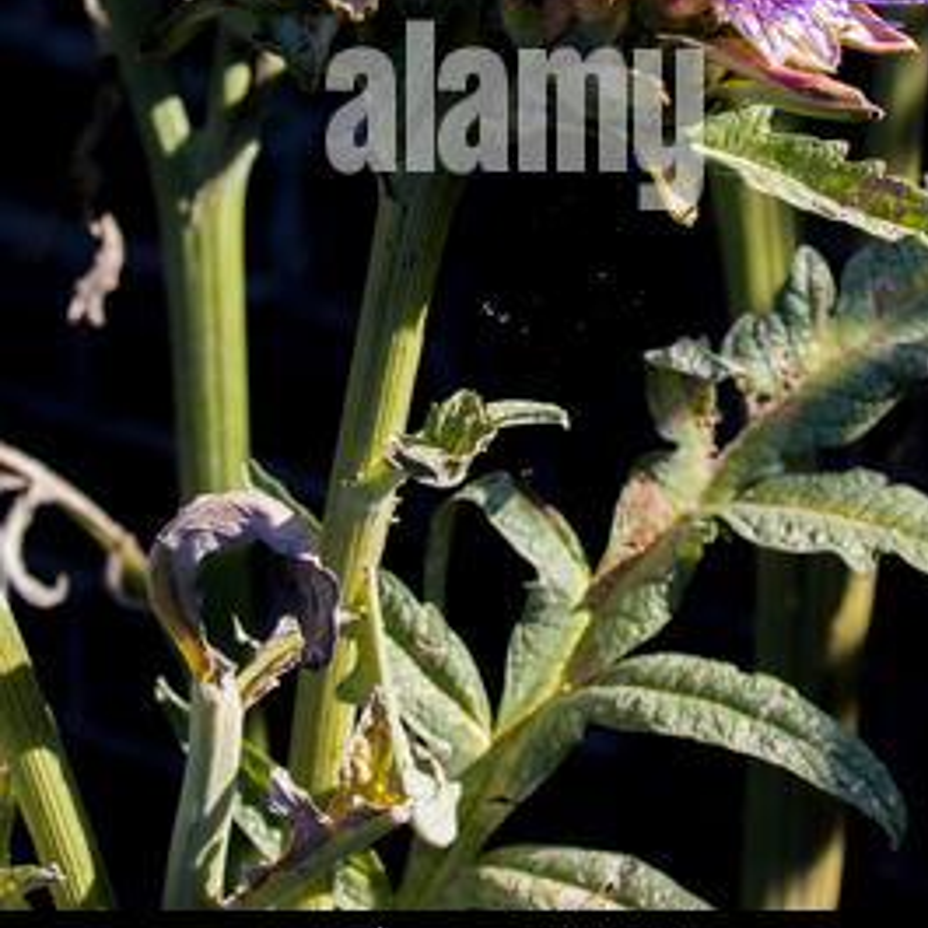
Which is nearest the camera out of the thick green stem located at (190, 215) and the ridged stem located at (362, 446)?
The nearer one is the ridged stem.

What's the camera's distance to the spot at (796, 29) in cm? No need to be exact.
Depth: 95 cm.

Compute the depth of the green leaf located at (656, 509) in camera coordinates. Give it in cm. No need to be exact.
112 cm from the camera.

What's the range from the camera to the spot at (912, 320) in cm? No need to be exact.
Approximately 111 cm.

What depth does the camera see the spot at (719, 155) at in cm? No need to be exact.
I'd say 97 cm.

